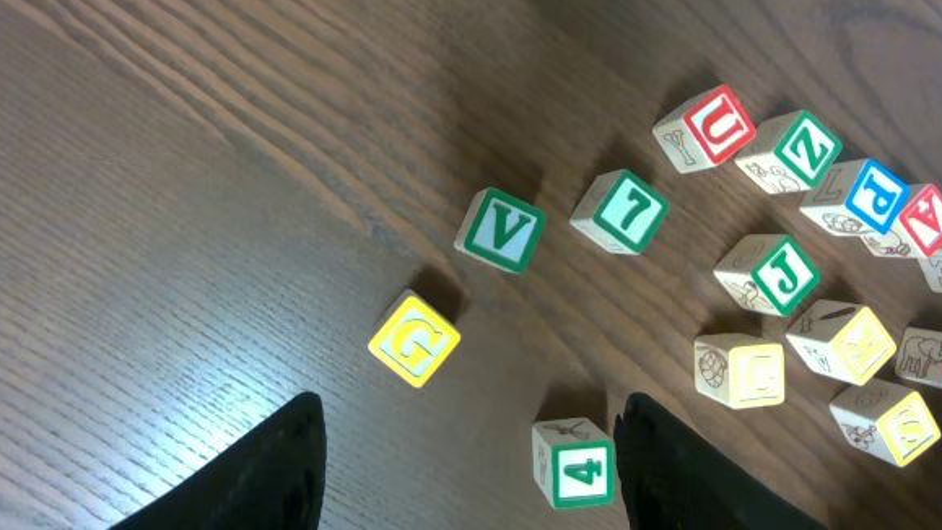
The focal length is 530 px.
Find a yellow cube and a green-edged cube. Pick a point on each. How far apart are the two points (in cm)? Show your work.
Yellow cube: at (415, 342), depth ≈ 22.8 cm
Green-edged cube: at (620, 212), depth ≈ 24.4 cm
Offset across the image ≈ 10.9 cm
Depth offset = 24.4 − 22.8 = 1.6 cm
Distance = √(offset across the image² + depth offset²) = √(10.9² + 1.6²) = 11.0 cm
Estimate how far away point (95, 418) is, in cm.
23.5
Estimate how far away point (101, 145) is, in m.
0.236
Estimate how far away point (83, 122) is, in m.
0.234
